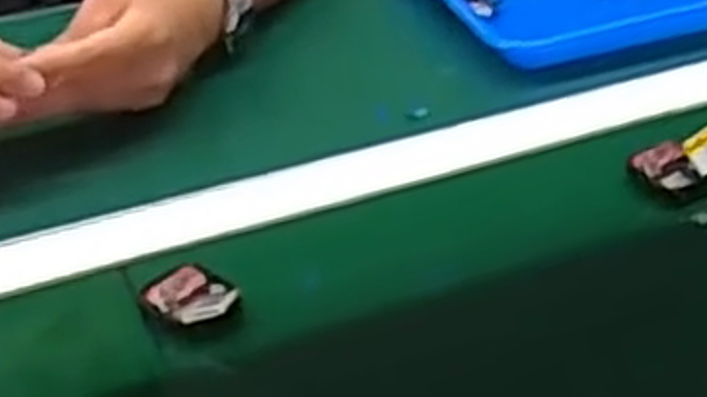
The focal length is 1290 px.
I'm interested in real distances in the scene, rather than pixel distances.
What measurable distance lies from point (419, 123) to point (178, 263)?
0.194 metres

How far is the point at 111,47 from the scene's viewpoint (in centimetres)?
72.9

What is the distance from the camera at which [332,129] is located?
0.776 metres

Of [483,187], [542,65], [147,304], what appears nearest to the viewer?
[147,304]

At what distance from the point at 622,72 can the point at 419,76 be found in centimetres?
12.9

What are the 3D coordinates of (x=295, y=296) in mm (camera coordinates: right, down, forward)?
(-28, 49, 644)

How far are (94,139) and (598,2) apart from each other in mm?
352

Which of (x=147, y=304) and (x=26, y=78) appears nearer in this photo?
(x=147, y=304)

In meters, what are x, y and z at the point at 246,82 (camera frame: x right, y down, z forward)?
(-0.067, -0.073, 0.829)

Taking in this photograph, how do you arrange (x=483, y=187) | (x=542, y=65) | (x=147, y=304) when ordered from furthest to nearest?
(x=542, y=65), (x=483, y=187), (x=147, y=304)

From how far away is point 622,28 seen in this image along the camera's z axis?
0.833 metres

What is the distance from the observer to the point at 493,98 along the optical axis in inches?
31.03

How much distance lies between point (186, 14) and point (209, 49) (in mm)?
51

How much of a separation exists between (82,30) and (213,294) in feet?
0.719

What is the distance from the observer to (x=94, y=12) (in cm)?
76.9

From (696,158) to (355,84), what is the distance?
22.8cm

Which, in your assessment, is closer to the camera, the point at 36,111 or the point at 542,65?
the point at 36,111

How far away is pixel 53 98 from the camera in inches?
28.35

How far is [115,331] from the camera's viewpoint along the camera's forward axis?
2.069 feet

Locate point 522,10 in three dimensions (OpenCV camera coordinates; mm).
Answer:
(115, -127, 868)

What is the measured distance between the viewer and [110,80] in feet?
2.400

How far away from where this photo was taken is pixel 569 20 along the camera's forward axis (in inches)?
33.63

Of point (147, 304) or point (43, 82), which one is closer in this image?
point (147, 304)
